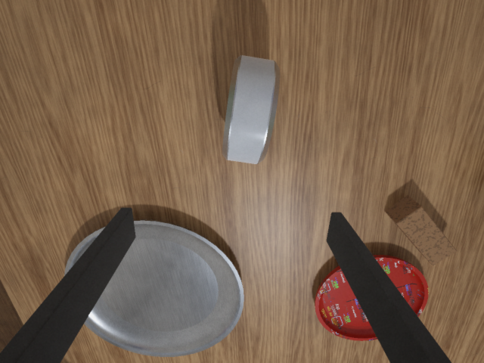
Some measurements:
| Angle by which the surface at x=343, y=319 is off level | 1° |
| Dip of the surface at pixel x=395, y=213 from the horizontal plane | 90° |
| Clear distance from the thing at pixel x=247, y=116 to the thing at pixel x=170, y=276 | 10.8 centimetres |
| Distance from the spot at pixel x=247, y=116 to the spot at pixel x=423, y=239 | 24.5 centimetres |
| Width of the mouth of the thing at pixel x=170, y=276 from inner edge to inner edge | 21.9 centimetres |
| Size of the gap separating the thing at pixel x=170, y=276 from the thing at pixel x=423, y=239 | 18.6 centimetres |
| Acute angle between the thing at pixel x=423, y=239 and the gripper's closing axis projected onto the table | 44° |
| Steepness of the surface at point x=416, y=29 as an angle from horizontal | 0° |
